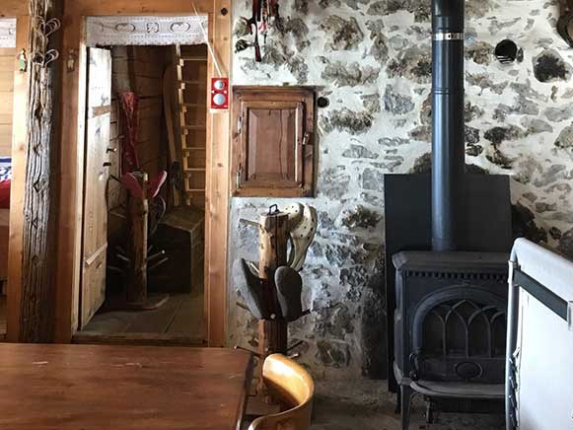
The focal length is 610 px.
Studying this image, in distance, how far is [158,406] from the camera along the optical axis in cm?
152

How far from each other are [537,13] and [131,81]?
3.42 metres

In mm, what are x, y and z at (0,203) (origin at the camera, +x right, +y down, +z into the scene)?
(-2102, -83, 4434)

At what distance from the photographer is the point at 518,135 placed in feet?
11.6

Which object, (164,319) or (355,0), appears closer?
(355,0)

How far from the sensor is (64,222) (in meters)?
3.77

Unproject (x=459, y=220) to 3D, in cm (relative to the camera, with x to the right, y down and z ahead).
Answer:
(91, 3, 325)

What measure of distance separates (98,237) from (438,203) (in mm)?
2360

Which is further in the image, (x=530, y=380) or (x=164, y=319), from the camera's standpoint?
(x=164, y=319)

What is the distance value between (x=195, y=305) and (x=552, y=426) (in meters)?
3.55

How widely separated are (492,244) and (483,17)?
1.29 metres

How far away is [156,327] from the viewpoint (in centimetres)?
416

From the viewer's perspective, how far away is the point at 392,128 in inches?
140

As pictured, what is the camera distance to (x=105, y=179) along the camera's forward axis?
4.38m

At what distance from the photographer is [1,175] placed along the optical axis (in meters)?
5.16

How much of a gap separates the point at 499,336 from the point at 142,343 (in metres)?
2.07

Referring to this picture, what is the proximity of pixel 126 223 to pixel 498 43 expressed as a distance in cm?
300

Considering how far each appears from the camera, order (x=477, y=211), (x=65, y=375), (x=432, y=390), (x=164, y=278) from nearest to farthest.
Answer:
(x=65, y=375) < (x=432, y=390) < (x=477, y=211) < (x=164, y=278)

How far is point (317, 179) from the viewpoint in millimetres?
3575

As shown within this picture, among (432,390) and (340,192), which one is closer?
(432,390)

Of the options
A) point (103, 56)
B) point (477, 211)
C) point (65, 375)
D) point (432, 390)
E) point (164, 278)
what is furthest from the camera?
point (164, 278)

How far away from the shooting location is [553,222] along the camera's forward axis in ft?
11.7

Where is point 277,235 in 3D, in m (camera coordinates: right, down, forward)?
(-0.04, 0.08, 2.56)
